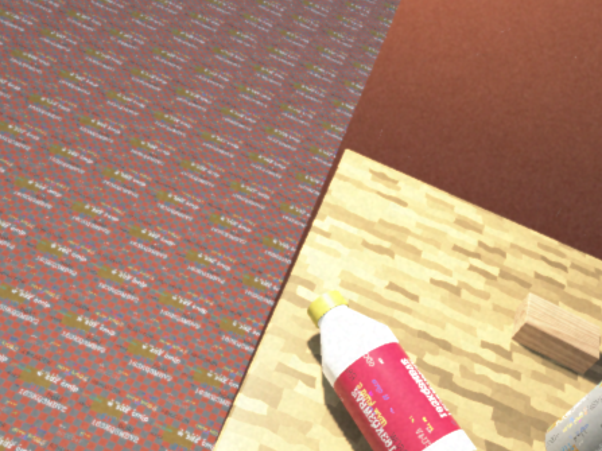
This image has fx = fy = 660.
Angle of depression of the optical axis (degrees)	43 deg
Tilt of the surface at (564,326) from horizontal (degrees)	0 deg
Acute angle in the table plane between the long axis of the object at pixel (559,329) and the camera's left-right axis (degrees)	21 deg
